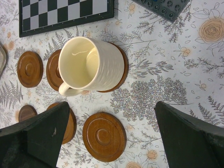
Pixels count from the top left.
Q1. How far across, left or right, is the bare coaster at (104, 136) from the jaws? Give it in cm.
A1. left by 1.9 centimetres

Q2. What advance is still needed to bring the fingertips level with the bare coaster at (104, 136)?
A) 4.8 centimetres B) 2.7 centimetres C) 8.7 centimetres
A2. A

